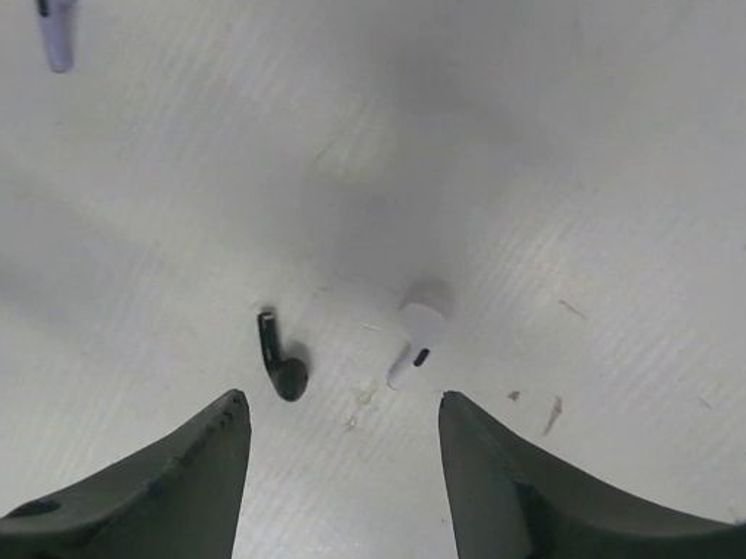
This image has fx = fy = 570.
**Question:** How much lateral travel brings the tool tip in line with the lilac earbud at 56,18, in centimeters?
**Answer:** Left: 9 cm.

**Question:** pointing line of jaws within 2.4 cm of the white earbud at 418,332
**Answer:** No.

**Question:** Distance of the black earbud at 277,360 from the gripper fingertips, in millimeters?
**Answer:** 61 mm.

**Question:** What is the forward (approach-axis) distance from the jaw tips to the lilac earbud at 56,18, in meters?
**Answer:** 0.10 m.

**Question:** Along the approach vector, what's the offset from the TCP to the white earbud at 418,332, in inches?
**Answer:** 2 in.

